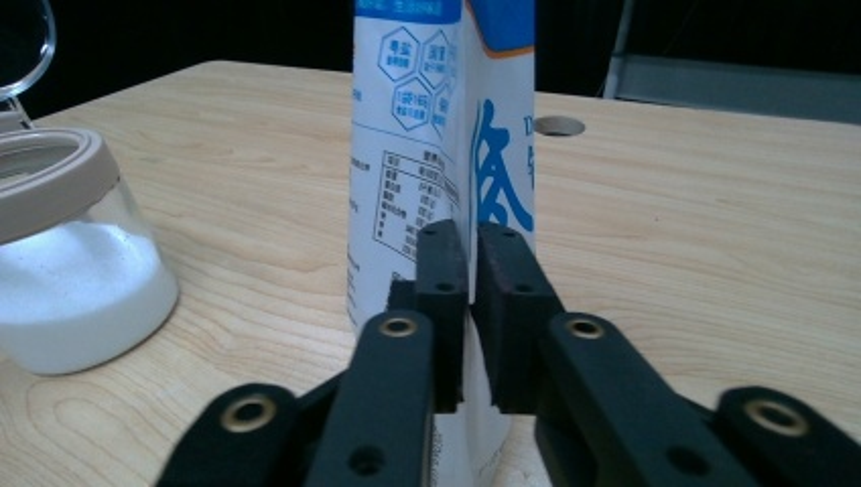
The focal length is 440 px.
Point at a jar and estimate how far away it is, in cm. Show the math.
Pixel: (88, 281)
Edge pixels: (89, 132), (89, 366)
Span in pixels = 366 - 132 = 234 px
Real span ≈ 10.7 cm
Depth = focal length * real span / span in pixels = 440 * 10.7 / 234 = 20.1 cm
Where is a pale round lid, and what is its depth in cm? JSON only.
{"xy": [57, 165], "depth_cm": 17.3}
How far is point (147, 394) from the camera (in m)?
0.195
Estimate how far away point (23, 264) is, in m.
0.173
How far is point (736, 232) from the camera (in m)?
0.266
